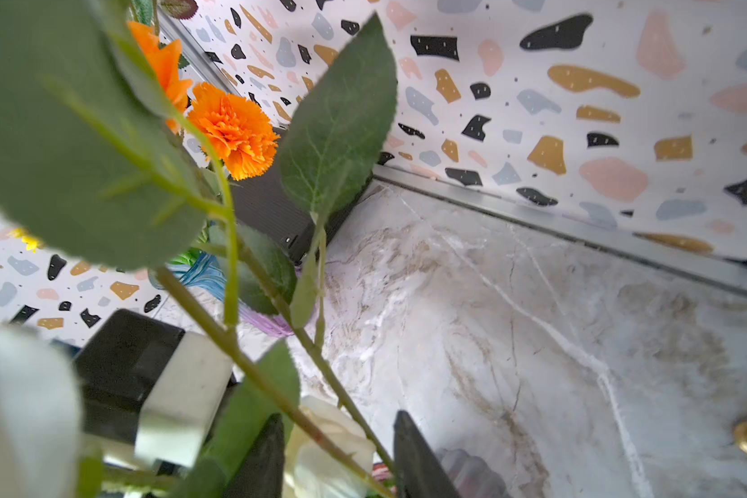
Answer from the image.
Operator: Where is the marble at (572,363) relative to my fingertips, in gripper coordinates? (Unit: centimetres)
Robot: Using the gripper's own axes, the move from the fingertips to the marble at (572,363) is 23.8 cm to the right, 14.4 cm down and 17.2 cm forward.
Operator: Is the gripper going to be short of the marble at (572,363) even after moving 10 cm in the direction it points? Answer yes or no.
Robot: Yes.
